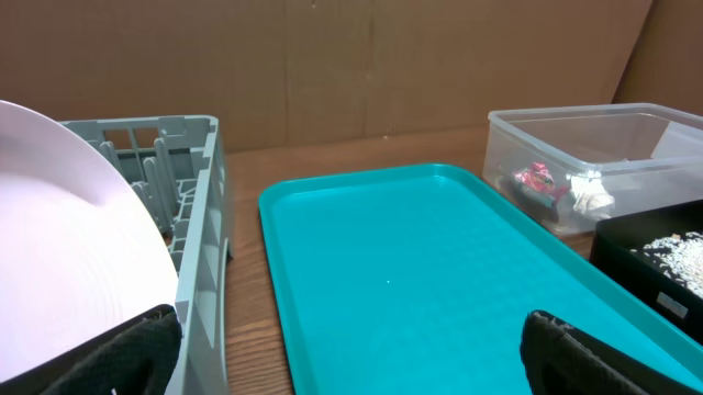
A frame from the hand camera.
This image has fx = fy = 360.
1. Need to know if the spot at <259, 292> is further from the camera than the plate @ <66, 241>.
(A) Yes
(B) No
A
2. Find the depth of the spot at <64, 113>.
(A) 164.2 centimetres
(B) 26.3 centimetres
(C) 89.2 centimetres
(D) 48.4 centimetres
D
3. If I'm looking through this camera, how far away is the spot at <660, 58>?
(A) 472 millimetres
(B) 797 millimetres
B
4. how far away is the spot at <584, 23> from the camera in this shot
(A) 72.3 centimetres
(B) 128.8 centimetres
A
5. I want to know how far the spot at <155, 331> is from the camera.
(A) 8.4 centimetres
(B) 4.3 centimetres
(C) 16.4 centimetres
A
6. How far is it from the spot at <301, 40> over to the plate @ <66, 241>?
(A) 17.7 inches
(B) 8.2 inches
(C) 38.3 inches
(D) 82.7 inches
A
